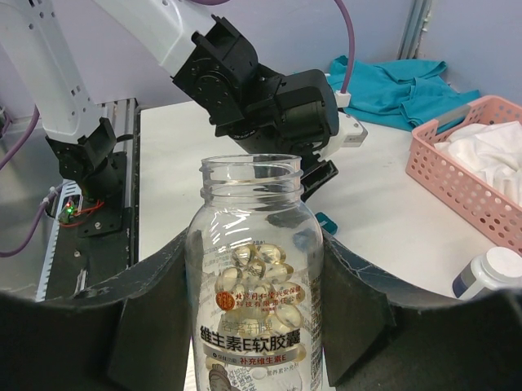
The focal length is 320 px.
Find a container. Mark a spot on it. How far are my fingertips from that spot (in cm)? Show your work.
Where the fingertips would meet: at (256, 232), depth ≈ 14.9 cm
Container: at (254, 246), depth ≈ 10.0 cm
Ahead = object depth - fingertip depth = 10.0 - 14.9 = -4.9 cm
Right of the fingertips ≈ 0.0 cm
Down from the fingertips ≈ -0.1 cm
Straight-line distance = √(ahead² + right² + down²) = √((-4.9)² + 0.0² + (-0.1)²) = 4.9 cm
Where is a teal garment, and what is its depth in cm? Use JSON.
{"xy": [401, 94], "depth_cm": 68.0}
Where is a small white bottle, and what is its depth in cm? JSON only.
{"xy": [493, 270], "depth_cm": 34.6}
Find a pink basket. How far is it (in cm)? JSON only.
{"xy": [484, 208], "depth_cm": 44.9}
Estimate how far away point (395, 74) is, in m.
0.758
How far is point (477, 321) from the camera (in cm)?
4.2
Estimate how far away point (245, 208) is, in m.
0.103
